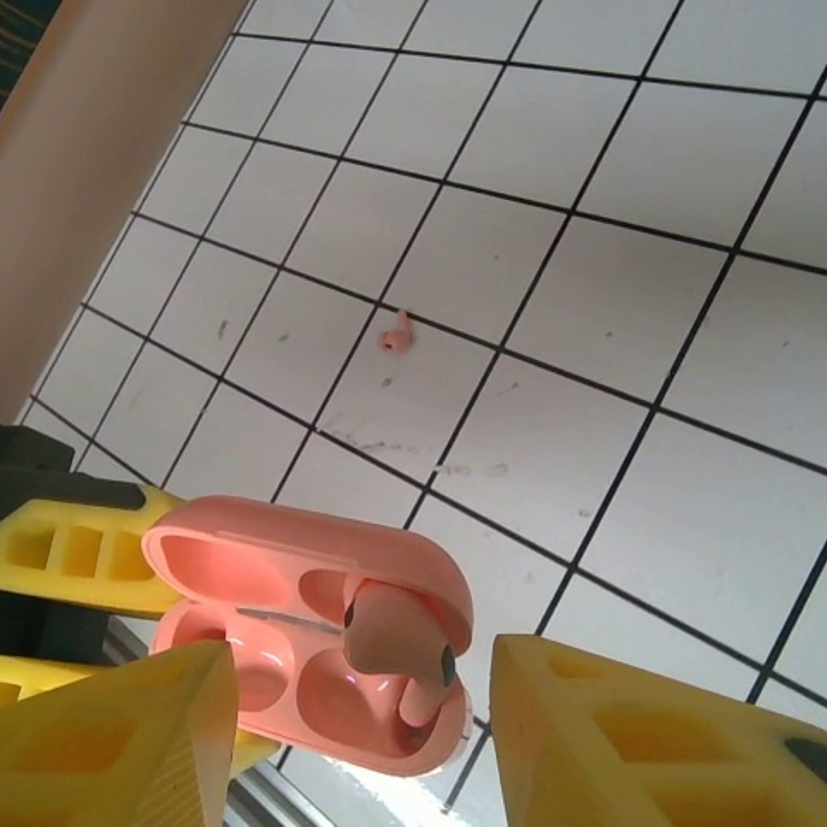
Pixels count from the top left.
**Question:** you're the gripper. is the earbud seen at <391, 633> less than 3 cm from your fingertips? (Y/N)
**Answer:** Y.

